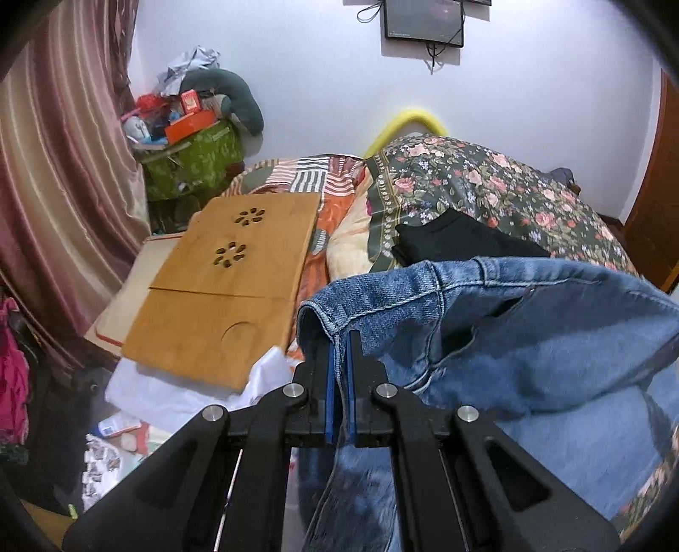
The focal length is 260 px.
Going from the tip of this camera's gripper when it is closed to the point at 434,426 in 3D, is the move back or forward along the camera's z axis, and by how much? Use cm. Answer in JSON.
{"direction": "back", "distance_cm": 6.7}

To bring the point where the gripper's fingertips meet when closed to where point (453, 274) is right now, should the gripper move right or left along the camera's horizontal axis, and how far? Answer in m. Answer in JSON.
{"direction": "right", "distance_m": 0.063}

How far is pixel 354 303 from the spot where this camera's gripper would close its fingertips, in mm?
22

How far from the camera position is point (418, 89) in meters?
1.07

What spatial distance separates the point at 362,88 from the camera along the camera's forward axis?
1108 millimetres

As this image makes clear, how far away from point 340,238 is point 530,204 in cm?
49.7

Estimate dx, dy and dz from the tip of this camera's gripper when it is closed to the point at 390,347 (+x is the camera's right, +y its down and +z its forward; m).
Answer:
(0.026, 0.003, 0.000)

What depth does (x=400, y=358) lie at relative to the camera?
132mm

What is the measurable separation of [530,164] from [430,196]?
1340mm

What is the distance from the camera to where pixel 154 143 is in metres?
0.90

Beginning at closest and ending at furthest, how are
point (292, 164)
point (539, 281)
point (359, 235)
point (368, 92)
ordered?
point (539, 281)
point (359, 235)
point (292, 164)
point (368, 92)

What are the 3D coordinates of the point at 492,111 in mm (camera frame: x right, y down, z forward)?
(855, -914, 1069)

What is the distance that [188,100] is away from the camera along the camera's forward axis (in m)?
0.86

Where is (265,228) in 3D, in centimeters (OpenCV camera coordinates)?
(-16.8, -10.2, 55.9)

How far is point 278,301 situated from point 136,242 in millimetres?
1164

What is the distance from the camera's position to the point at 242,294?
0.43 metres

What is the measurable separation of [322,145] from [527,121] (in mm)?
1263

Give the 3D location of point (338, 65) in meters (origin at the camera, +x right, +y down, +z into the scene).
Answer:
(-0.010, -1.072, 1.023)

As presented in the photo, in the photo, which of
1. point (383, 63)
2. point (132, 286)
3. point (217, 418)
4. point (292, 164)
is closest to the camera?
point (217, 418)

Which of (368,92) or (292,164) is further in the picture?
(368,92)

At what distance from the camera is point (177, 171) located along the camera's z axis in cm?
104.6

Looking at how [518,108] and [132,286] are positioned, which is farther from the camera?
[518,108]

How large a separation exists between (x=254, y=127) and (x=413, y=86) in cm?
89.4

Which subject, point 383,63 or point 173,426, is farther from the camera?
point 383,63

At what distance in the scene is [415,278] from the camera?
0.14 m

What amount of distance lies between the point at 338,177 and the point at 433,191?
365 millimetres

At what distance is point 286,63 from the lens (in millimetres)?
1019
